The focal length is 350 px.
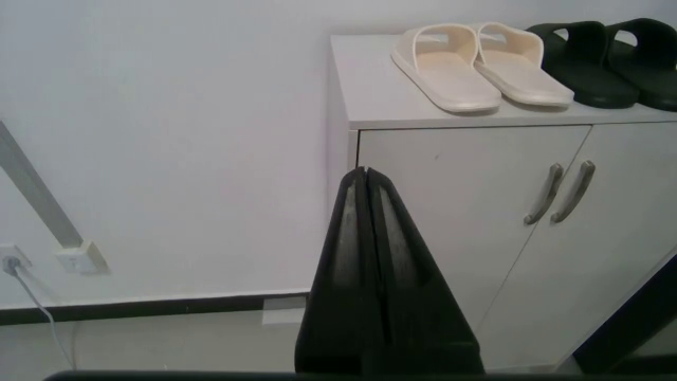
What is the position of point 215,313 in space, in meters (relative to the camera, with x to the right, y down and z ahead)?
(-0.300, 0.294, 0.863)

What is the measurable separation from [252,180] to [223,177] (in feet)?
0.165

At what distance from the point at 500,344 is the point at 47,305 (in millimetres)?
985

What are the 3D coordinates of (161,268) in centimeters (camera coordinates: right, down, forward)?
(-38.2, 15.8, 75.6)

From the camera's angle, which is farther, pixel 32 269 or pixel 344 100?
pixel 32 269

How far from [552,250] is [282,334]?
2.068ft

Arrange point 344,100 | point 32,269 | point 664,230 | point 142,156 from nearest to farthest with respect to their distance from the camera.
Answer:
point 344,100
point 664,230
point 142,156
point 32,269

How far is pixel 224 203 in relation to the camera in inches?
25.76

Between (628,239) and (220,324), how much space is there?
819 mm

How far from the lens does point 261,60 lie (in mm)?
499

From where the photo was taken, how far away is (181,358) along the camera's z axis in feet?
2.600

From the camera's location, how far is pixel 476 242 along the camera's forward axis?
41.2cm

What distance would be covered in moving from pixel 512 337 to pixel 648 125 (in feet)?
1.369

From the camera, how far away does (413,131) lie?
0.298 metres

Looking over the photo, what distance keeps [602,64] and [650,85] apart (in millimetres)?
54

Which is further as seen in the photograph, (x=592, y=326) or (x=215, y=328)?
(x=215, y=328)

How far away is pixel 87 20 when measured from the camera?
0.447 metres

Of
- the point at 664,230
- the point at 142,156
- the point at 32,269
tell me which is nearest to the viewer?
the point at 664,230

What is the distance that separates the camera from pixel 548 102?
0.987ft

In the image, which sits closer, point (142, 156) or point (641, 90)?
point (641, 90)

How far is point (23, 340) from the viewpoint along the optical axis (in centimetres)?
80.1

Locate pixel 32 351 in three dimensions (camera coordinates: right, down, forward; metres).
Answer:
(-0.693, 0.356, 0.787)

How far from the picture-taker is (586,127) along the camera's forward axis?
1.054 ft
